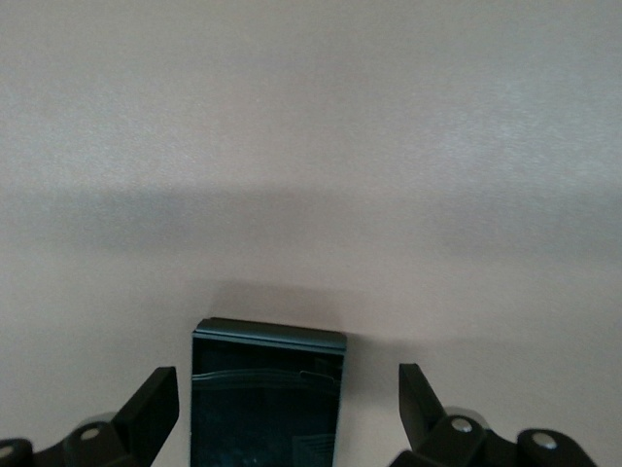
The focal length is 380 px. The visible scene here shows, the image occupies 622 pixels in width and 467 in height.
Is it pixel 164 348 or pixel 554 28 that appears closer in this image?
pixel 554 28

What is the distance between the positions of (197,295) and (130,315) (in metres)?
0.038

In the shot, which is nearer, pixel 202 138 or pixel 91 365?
pixel 202 138

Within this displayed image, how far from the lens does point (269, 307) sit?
0.592 ft

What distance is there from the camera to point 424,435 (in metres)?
0.114

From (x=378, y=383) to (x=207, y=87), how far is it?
0.160m

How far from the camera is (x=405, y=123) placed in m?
0.163

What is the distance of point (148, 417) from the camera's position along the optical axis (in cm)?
12.3

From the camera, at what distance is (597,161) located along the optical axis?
0.158m

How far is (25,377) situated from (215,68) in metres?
0.189

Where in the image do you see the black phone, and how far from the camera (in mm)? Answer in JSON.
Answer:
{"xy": [267, 399], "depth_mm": 170}

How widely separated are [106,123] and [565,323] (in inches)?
9.07

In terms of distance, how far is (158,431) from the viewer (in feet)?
0.427

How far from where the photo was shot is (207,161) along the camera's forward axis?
6.82 inches

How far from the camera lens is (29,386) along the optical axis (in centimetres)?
20.0

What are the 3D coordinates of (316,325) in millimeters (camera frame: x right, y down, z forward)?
(1, 43, 180)

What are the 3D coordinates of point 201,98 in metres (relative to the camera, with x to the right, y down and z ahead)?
(-0.051, -0.062, 0.169)
